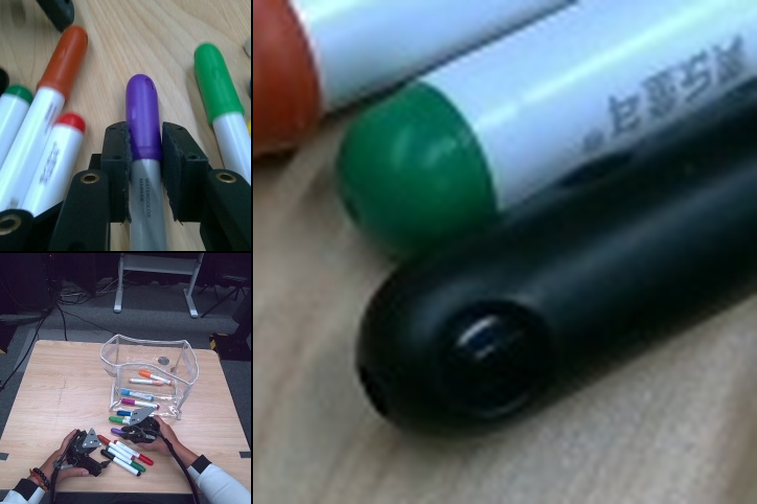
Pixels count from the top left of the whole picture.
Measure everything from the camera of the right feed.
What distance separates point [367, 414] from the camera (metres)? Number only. 0.10
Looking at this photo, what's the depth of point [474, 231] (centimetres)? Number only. 9
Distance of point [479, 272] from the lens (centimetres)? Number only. 9
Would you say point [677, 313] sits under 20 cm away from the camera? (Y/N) Y
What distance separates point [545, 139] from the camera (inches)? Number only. 4
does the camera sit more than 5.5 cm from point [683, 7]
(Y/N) Y
